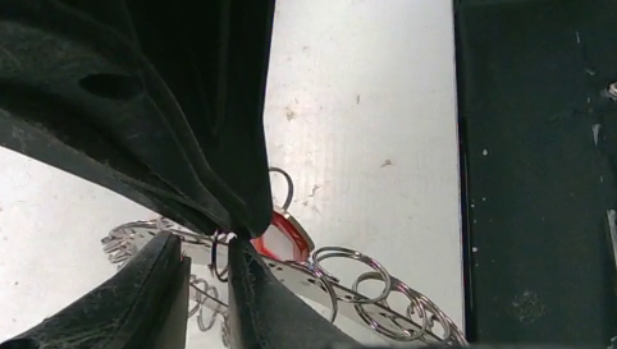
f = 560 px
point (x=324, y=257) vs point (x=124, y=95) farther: Point (x=324, y=257)
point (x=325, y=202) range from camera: 319 mm
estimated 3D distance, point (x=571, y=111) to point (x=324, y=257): 154 mm
